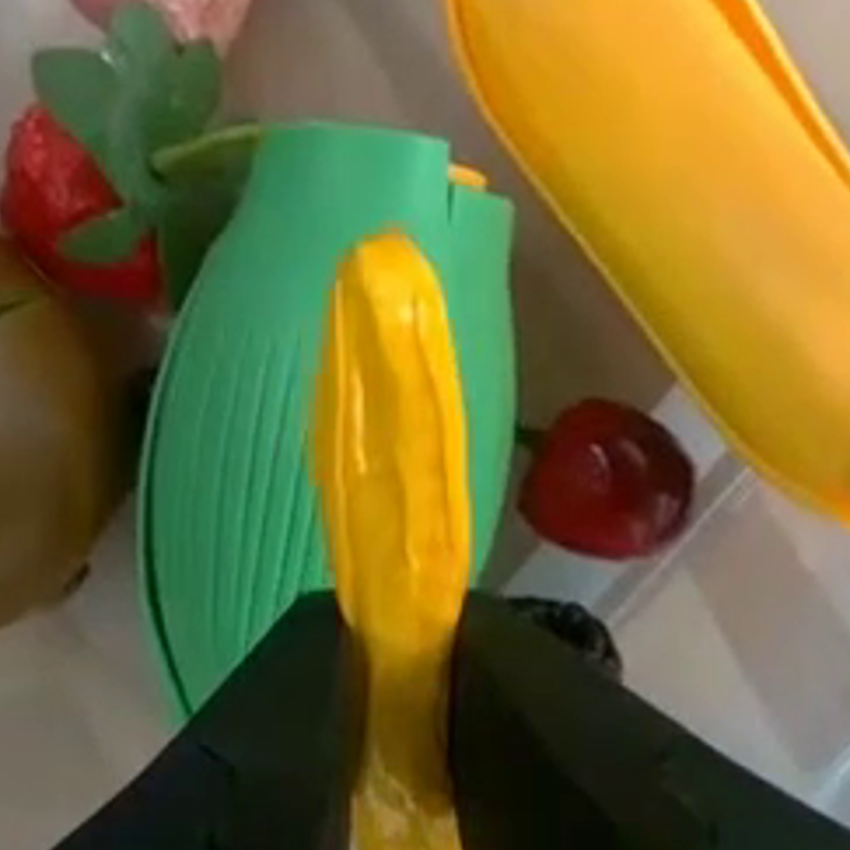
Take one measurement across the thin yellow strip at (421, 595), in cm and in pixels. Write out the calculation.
Physical span ≈ 1.1 cm
Edges: (341, 602), (466, 592)
Span in the image = √((466 − 341)² + (602 − 592)²) = 125 px
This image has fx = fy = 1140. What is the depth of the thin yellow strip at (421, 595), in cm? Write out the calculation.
Depth = focal length × physical span ÷ span in the image = 1140 × 1.1 ÷ 125 = 10.0 cm
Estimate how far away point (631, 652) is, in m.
0.173
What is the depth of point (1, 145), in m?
0.186
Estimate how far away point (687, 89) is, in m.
0.134
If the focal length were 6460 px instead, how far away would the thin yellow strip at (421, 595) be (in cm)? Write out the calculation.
Depth = focal length × physical span ÷ span in the image = 6460 × 1.1 ÷ 125 = 56.8 cm
